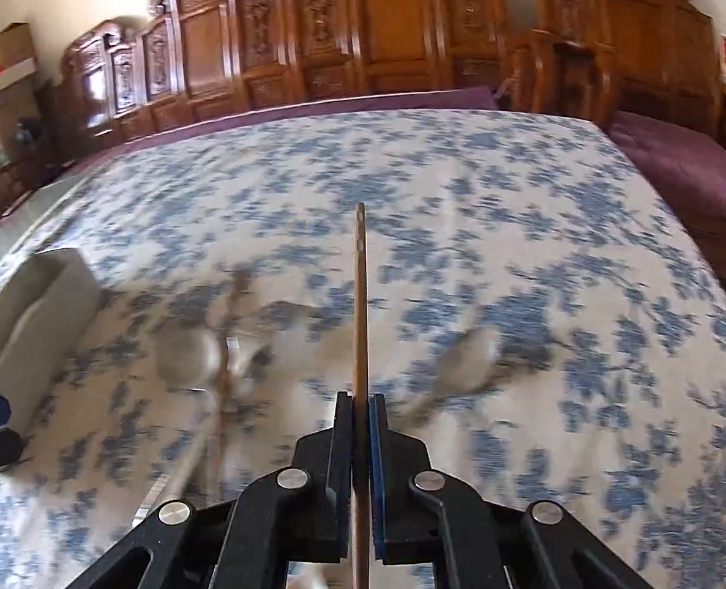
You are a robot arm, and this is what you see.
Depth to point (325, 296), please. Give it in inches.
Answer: 10.0 in
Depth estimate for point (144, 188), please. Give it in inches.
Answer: 19.2 in
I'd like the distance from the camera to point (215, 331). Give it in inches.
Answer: 9.6 in
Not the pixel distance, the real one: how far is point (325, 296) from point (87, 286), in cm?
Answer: 22.0 cm
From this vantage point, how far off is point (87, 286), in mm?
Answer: 270 mm
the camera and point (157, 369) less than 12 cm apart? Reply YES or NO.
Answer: NO
